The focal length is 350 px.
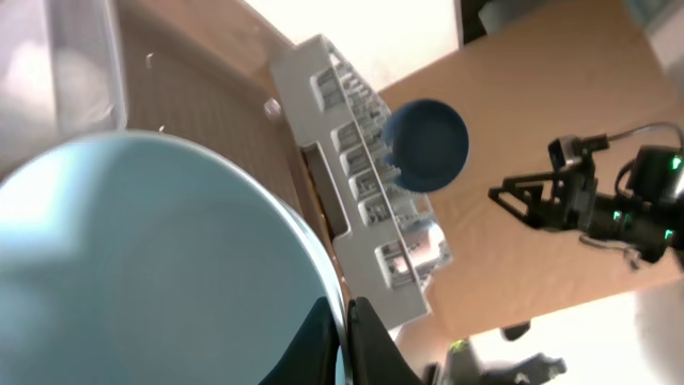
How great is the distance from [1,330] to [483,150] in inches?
42.70

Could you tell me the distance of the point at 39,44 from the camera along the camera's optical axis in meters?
0.168

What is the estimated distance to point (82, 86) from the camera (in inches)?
5.76

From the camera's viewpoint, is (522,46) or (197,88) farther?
(522,46)

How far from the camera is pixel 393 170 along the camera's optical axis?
766 millimetres

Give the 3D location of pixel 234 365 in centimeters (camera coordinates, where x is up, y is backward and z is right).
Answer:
(-6.2, -12.4, -4.0)

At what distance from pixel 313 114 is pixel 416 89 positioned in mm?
678

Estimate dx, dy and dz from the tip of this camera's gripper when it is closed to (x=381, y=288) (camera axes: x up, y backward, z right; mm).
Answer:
(-102, -401, 53)

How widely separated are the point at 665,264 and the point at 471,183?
515 millimetres

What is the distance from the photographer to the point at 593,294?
0.931 meters

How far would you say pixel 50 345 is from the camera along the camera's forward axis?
0.117m

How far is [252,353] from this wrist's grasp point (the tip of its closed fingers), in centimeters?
5.0

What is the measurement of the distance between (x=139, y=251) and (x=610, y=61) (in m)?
1.190

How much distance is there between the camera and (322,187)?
0.539 meters

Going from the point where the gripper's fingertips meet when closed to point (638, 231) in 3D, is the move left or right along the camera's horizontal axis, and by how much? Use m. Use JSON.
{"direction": "right", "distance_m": 0.368}

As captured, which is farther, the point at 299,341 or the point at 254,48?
the point at 254,48

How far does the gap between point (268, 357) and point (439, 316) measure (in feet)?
3.285

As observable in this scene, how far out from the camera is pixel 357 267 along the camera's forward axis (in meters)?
0.508

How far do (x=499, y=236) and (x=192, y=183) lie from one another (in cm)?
104.1

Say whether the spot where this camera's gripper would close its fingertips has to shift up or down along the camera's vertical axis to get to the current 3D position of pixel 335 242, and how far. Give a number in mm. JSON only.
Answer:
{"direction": "down", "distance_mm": 40}

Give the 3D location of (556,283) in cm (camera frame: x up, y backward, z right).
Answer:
(-25.4, -96.3, 59.1)

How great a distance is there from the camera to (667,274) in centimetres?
87.8

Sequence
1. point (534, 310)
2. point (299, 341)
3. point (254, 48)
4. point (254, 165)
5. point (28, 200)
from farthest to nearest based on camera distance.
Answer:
1. point (534, 310)
2. point (254, 48)
3. point (254, 165)
4. point (28, 200)
5. point (299, 341)

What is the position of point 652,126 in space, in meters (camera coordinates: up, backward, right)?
(0.172, -0.890, 0.798)

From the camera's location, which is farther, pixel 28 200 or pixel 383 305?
pixel 383 305

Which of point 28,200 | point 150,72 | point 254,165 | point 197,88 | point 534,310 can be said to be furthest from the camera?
point 534,310

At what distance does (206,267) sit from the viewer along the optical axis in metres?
0.129
